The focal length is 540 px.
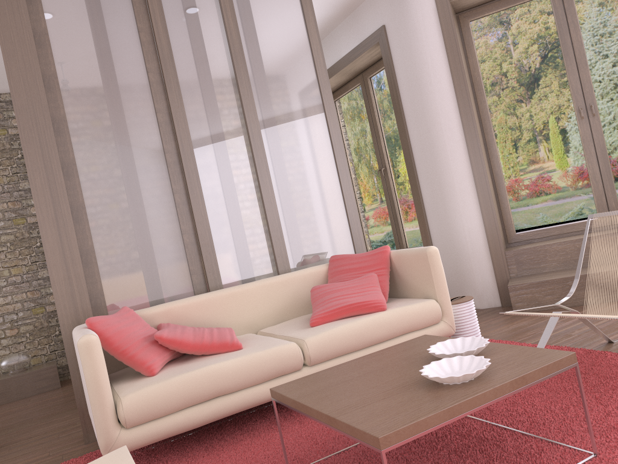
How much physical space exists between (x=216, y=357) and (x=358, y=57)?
3.98 m

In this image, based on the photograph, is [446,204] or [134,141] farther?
[446,204]

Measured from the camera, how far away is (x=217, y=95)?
13.3 ft

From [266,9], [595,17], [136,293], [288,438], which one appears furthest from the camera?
[595,17]

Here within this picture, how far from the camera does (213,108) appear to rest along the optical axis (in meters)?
4.03

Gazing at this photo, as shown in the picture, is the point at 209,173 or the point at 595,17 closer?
the point at 209,173

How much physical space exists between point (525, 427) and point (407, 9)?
4002 mm

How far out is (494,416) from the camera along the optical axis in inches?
94.9

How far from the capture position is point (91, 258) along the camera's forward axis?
3592 mm

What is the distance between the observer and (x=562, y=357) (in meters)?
1.86

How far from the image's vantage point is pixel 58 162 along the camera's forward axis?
3466mm

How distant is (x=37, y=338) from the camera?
5830 millimetres

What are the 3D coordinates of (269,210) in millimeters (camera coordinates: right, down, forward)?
(-302, -163, 4084)

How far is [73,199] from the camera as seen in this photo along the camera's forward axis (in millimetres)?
3578

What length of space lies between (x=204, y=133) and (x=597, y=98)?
3420 mm

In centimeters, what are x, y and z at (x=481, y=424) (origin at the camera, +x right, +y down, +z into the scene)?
(76, 85, 236)

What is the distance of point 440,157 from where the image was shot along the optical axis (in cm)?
499

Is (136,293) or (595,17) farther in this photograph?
(595,17)

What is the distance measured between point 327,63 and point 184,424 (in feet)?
16.0

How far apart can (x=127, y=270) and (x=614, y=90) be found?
4.30 metres

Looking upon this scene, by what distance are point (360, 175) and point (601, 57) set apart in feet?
9.84

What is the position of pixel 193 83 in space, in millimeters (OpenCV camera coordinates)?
(-861, -1108, 3987)

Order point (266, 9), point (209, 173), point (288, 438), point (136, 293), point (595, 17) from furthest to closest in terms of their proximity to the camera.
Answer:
point (595, 17) > point (266, 9) > point (209, 173) > point (136, 293) > point (288, 438)
